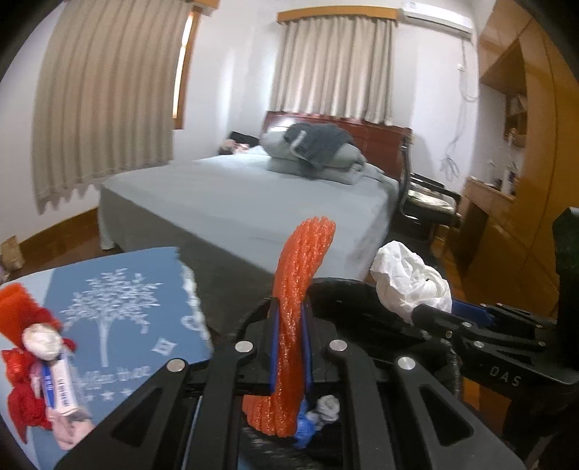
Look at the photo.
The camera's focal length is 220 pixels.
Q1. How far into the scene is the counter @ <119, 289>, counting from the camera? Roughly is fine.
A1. The counter @ <119, 289> sits about 0.3 metres away.

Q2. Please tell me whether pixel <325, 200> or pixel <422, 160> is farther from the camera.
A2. Pixel <422, 160>, I'd say.

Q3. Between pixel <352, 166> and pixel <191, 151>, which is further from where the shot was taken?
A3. Farther: pixel <191, 151>

